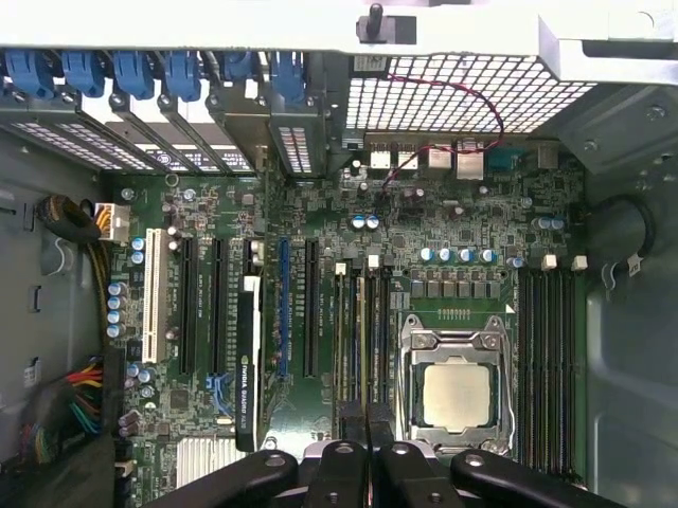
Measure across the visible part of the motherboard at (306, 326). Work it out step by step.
True span ≈ 31.5 cm
Endpoints: (113, 339), (582, 308)
Span in pixels = √((582 - 113)² + (339 - 308)²) = 470 px
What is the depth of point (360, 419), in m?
0.148
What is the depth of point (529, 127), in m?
0.243
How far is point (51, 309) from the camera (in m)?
0.232
